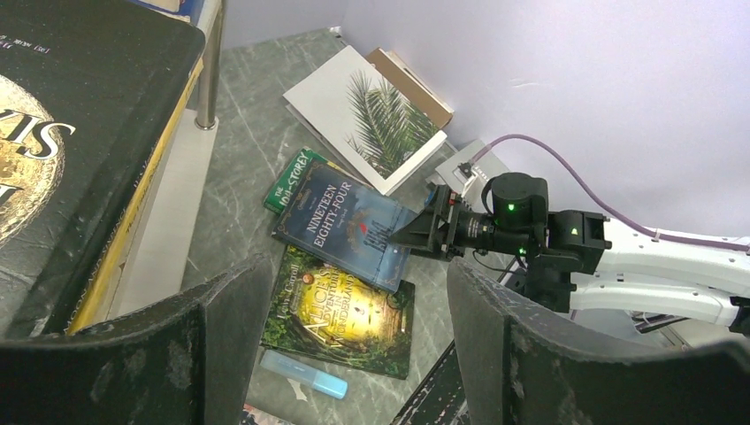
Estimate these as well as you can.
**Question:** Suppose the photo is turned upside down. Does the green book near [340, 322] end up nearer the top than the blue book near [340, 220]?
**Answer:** yes

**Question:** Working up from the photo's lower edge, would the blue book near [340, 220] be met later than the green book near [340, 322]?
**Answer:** yes

